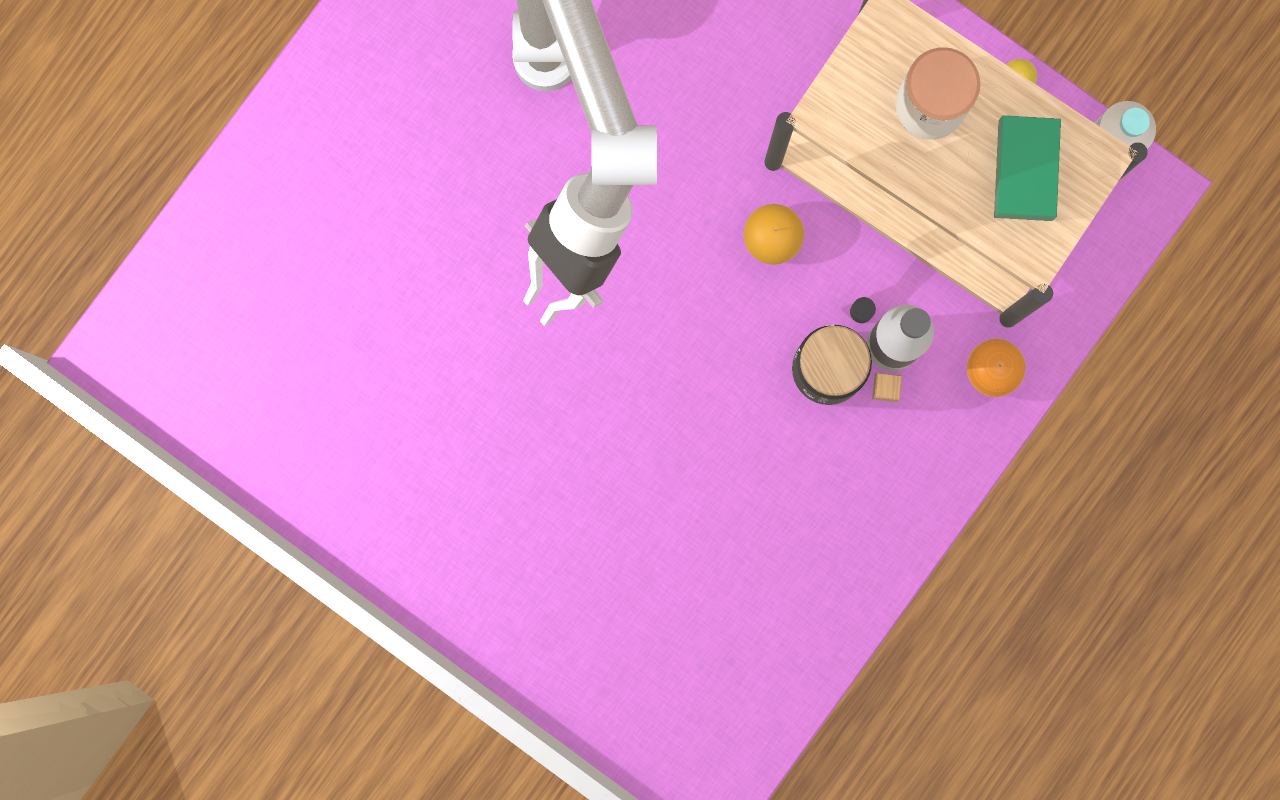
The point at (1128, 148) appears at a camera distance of 2.44 m.
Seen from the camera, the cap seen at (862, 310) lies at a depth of 2.64 m.
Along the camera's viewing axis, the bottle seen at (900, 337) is 2.48 m out.
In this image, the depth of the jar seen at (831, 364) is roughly 2.56 m.
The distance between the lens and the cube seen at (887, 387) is 2.63 m.
